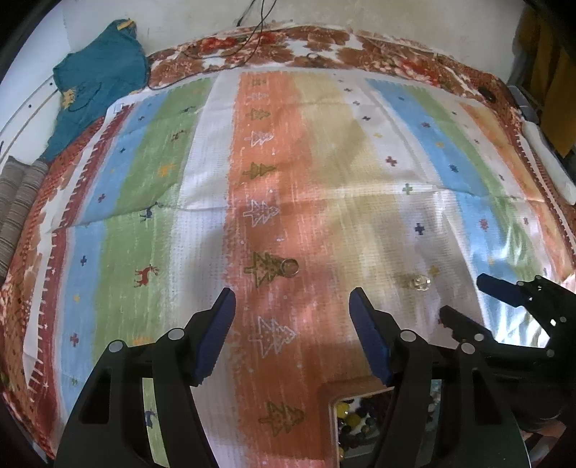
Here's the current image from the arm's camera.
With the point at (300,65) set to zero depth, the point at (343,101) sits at -94 mm.
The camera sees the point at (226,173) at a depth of 272 mm.
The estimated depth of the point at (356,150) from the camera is 296 mm.
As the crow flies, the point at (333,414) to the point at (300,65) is 671 mm.
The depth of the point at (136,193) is 256 mm.
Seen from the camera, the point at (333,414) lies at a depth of 107 mm.
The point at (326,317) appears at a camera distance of 200 mm.
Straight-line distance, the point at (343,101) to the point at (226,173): 276 mm.
